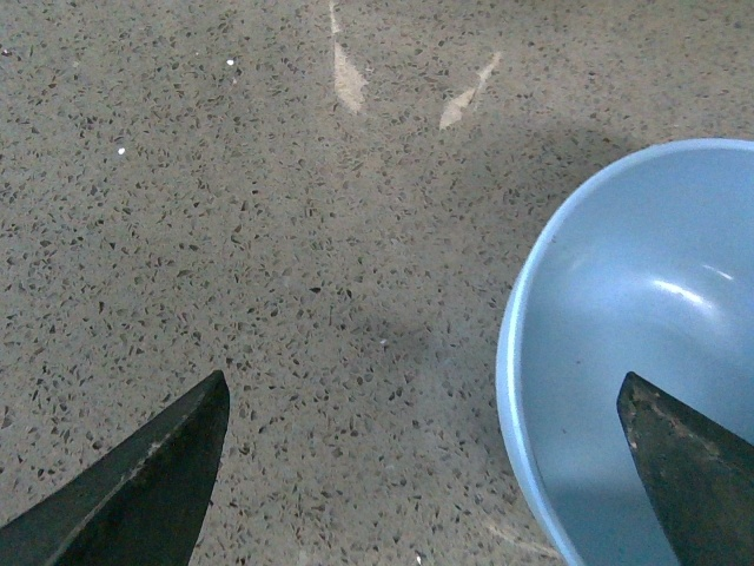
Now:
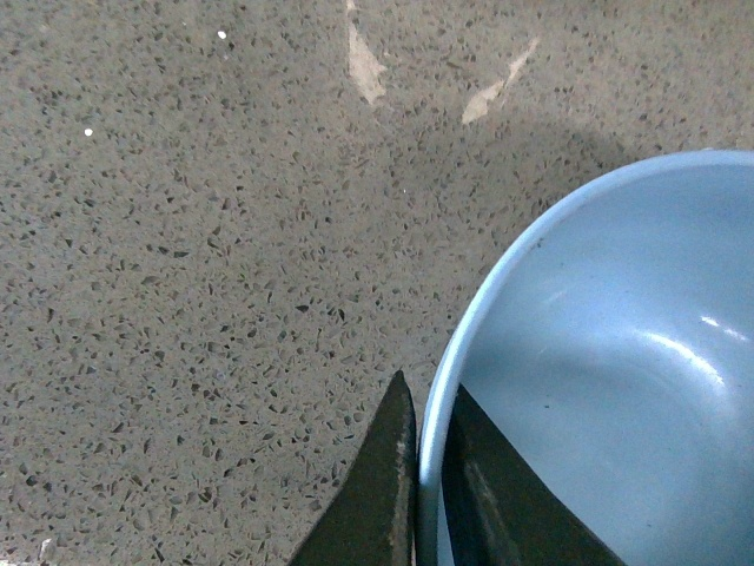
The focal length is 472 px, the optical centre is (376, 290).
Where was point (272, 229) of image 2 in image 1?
[285, 225]
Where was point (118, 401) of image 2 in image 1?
[164, 375]
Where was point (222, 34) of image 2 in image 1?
[230, 62]
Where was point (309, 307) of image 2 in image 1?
[321, 288]
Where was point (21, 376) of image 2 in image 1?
[81, 359]
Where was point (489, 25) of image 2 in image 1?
[458, 43]
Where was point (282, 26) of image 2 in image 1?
[281, 52]
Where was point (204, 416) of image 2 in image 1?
[238, 384]
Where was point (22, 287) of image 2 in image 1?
[75, 284]
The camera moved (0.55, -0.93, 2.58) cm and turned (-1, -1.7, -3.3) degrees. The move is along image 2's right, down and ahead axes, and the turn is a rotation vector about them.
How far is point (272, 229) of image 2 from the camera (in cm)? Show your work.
In image 1: (285, 225)
Lens distortion: small
Corrected for the turn = (285, 225) rotated by (1, 1.7, 3.3) degrees = (303, 212)
Parallax in x = 303 − 272 = 31 px
Pixels from centre = 303 − 376 = -73 px
Depth = (focal length × move right − pixels from centre × move ahead) / parallax = (472 × 0.55 − (-73) × 2.58) / 31 = (259.6 − (-188.34)) / 31 = 447.94 / 31 = 14.4 cm
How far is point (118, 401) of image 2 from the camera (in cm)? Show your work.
In image 1: (164, 375)
Lens distortion: small
Corrected for the turn = (164, 375) rotated by (1, 1.7, 3.3) degrees = (177, 354)
Parallax in x = 177 − 118 = 59 px
Pixels from centre = 177 − 376 = -199 px
Depth = (focal length × move right − pixels from centre × move ahead) / parallax = (472 × 0.55 − (-199) × 2.58) / 59 = (259.6 − (-513.42)) / 59 = 773.02 / 59 = 13.1 cm
